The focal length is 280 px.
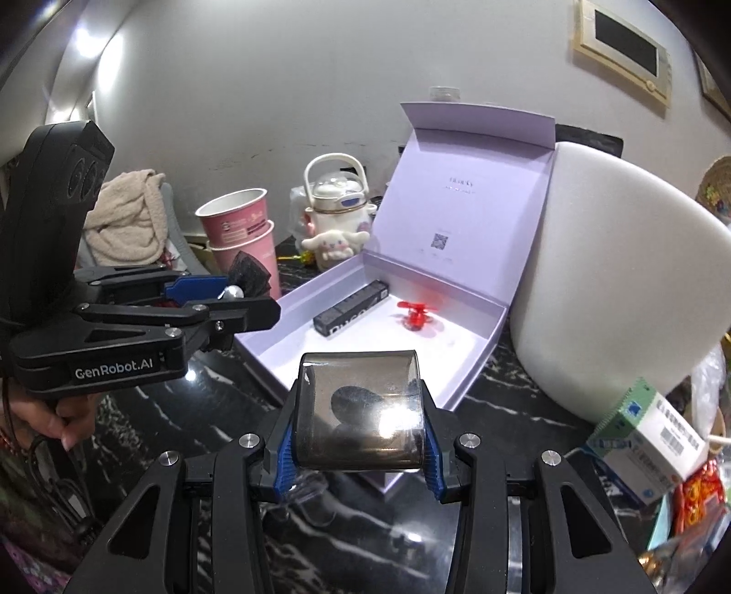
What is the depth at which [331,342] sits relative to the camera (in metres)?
0.344

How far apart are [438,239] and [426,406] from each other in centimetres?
28.8

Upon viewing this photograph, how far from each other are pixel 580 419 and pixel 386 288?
307 mm

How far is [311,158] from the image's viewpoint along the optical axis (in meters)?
0.621

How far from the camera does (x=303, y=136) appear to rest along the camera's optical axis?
59.2 centimetres

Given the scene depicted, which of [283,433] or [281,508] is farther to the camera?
[281,508]

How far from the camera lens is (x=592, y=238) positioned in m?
0.177

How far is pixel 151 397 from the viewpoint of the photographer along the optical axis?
28.1 centimetres

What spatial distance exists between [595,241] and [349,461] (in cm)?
25.0

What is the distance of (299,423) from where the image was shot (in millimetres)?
87

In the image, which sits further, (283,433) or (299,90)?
(299,90)

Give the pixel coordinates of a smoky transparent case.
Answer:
[358,409]

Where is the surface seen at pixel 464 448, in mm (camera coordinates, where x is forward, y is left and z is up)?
(72, -31, -41)

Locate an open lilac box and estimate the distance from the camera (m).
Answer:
[477,363], 0.250 m

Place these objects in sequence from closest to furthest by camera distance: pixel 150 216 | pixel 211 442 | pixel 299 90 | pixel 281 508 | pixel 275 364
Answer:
pixel 281 508 → pixel 211 442 → pixel 275 364 → pixel 299 90 → pixel 150 216

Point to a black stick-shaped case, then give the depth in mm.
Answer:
(351, 313), 364 mm

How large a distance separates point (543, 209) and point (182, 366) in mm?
366

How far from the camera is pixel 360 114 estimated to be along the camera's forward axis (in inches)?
19.99

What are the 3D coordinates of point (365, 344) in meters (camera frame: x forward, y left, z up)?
(0.337, -0.006, -0.039)

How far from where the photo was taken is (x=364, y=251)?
1.329 ft

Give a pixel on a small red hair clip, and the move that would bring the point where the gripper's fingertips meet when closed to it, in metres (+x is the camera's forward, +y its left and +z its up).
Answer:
[413, 315], offset (0.217, -0.065, 0.032)
